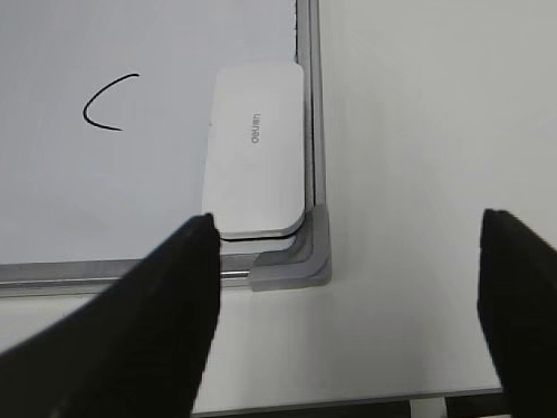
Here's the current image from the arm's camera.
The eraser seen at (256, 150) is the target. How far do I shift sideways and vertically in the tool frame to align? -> 5.3 cm to the left, 7.7 cm down.
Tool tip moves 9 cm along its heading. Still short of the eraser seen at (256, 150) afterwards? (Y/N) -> Y.
